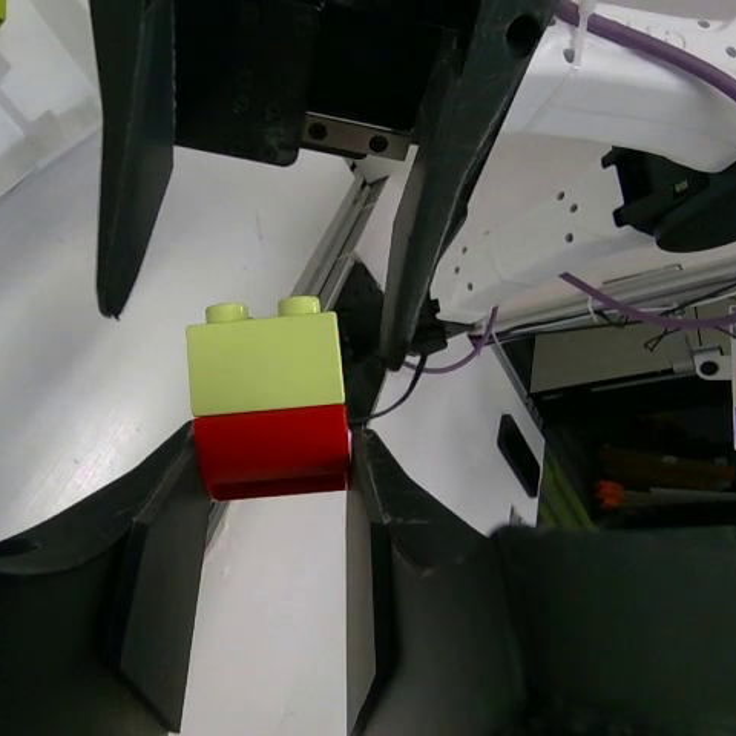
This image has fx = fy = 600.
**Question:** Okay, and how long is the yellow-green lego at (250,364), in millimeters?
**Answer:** The longest measurement of the yellow-green lego at (250,364) is around 31 mm.

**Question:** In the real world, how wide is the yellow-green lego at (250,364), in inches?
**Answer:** Measured across, the yellow-green lego at (250,364) comes to 0.7 in.

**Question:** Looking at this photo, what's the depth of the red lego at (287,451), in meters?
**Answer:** In this image, the depth of the red lego at (287,451) is roughly 0.128 m.

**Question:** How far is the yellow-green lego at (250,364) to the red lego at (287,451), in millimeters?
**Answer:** Between the yellow-green lego at (250,364) and the red lego at (287,451), the distance is 20 mm.

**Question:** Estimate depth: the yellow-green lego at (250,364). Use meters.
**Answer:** Looking through the camera, the yellow-green lego at (250,364) is about 0.126 m away.

